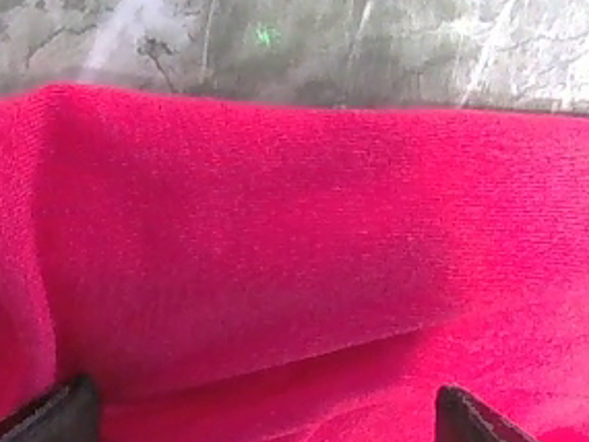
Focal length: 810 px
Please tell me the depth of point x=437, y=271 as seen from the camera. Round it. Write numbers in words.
Fifteen centimetres
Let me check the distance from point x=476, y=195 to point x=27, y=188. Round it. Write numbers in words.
Eight centimetres
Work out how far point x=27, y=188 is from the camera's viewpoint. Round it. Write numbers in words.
Twelve centimetres
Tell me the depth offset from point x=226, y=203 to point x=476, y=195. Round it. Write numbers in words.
Two centimetres
